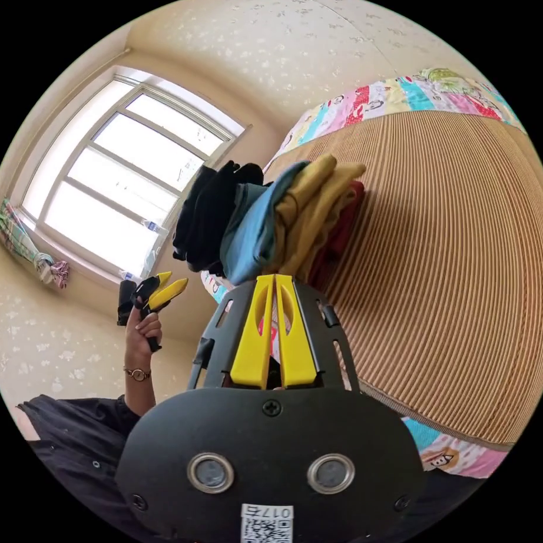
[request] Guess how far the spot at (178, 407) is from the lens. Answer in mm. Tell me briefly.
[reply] Maybe 38 millimetres.
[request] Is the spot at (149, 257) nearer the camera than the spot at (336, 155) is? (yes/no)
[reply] No
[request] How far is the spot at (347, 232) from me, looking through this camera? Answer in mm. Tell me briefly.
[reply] It's 307 millimetres away.
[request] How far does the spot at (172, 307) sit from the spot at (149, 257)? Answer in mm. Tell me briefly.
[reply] Close to 511 millimetres.
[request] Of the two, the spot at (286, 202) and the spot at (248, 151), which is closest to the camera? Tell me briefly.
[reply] It's the spot at (286, 202).
